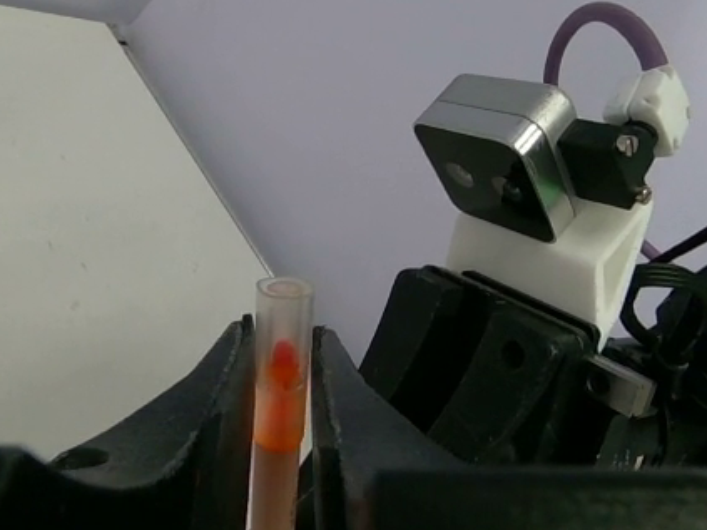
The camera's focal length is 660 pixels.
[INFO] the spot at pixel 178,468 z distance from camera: 2.7 in
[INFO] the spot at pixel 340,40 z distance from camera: 31.7 in
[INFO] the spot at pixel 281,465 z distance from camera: 5.8 in
